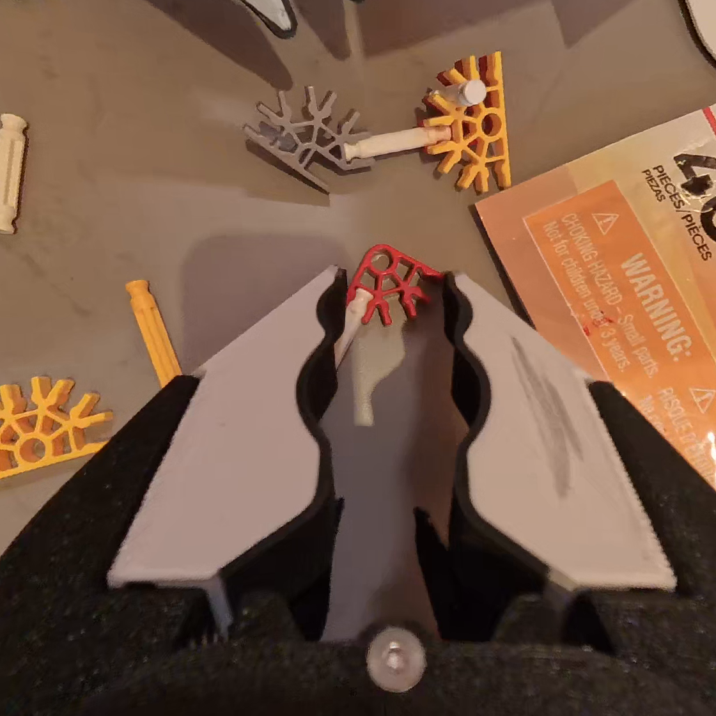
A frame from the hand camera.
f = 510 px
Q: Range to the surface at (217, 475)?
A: 0.078 m
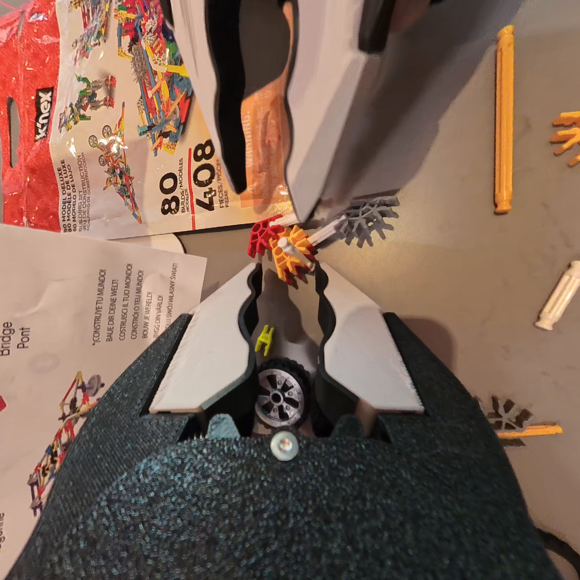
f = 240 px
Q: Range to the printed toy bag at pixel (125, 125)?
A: 0.202 m
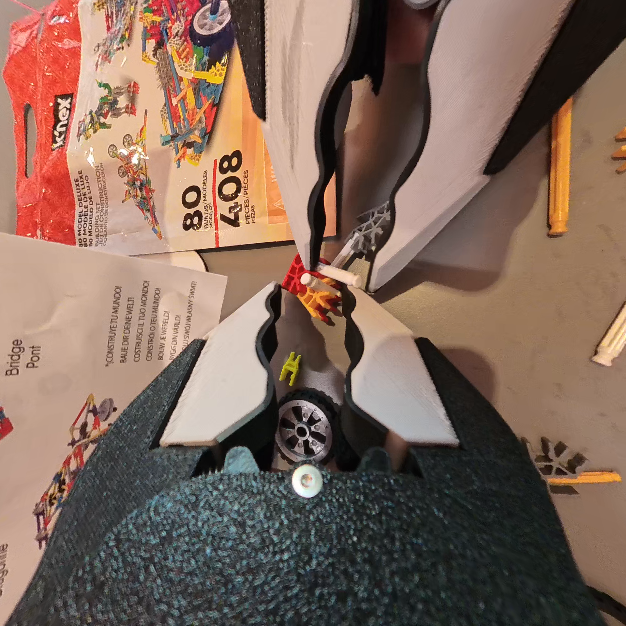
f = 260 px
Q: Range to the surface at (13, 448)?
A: 0.068 m
